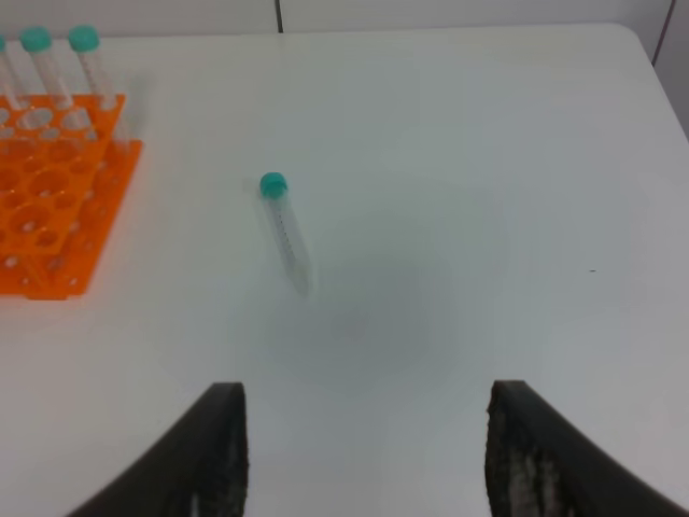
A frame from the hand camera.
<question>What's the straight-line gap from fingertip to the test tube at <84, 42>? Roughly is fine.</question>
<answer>23 cm</answer>
